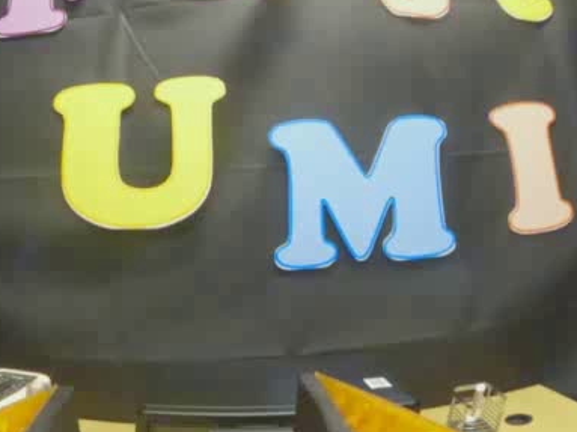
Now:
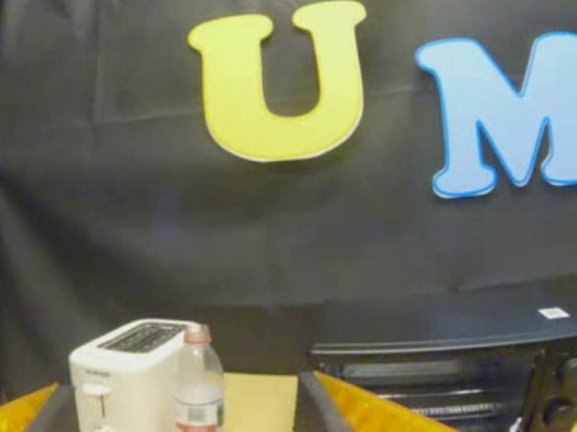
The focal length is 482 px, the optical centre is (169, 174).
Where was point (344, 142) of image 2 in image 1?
[191, 214]
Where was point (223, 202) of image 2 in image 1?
[76, 262]
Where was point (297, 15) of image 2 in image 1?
[159, 88]
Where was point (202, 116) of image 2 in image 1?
[59, 181]
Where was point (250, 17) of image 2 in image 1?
[115, 86]
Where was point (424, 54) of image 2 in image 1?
[277, 134]
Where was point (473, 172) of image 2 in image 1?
[315, 247]
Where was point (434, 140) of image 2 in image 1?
[280, 216]
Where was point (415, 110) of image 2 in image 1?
[265, 186]
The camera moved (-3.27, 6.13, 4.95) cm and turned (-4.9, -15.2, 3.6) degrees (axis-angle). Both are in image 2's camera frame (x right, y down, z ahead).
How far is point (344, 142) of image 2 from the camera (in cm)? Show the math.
In image 1: (191, 214)
Lens distortion: too large to triangulate
Estimated depth: about 84.3 cm
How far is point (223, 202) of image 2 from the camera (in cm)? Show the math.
In image 1: (76, 262)
Lens distortion: too large to triangulate
Estimated depth: about 92.3 cm
